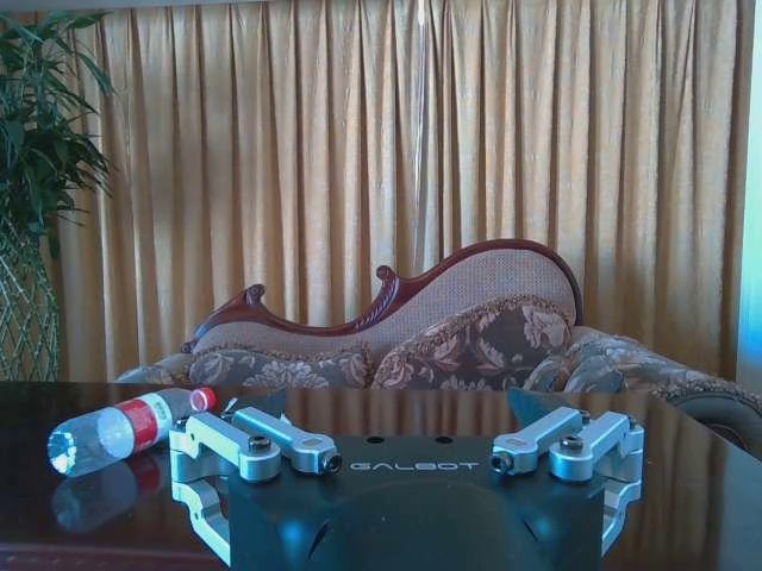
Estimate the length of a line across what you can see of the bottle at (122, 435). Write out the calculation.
Actual span ≈ 5.9 cm
Edges: (113, 406), (129, 454)
Span in the image = √((129 - 113)² + (454 - 406)²) = 51 px
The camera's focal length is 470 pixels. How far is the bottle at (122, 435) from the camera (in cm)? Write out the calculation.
Distance = focal length × actual span / span in the image = 470 × 5.9 / 51 = 54.4 cm
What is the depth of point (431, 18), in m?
2.40
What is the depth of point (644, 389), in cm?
111.2
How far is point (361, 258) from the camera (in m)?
2.52
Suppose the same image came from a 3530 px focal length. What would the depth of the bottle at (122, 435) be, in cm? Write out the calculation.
Distance = focal length × actual span / span in the image = 3530 × 5.9 / 51 = 408.4 cm
